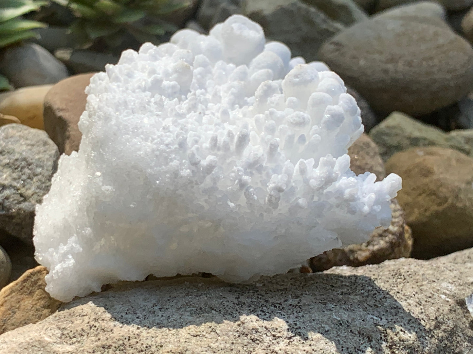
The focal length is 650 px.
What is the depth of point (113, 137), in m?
0.172
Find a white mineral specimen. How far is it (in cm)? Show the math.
Pixel: (207, 165)
Edges: (37, 213), (360, 122)
Span in pixels = √((360 - 37)² + (213 - 122)²) = 336 px
Physical span ≈ 9.0 cm
Distance from the camera = focal length × physical span / span in pixels = 650 × 9.0 / 336 = 17.4 cm
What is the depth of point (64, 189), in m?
0.185
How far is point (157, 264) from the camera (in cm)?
17.7
